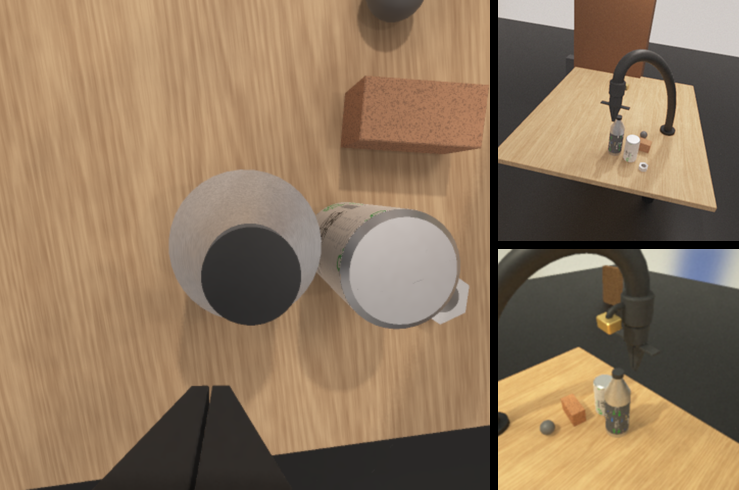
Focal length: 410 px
Depth check: is the can at (388, 263) in front of the box at (413, 115) from the camera's point of view?
=> yes
please estimate depth for pixel (163, 298)
Reply in plain English.
=> Close to 0.340 m.
Quick one: the bottle at (245, 255) nearer the lens than pixel (206, 475)?
=> no
Of pixel (81, 73) and pixel (368, 445), which sits deeper in the scene? Reply in plain English.
=> Pixel (368, 445), I'd say.
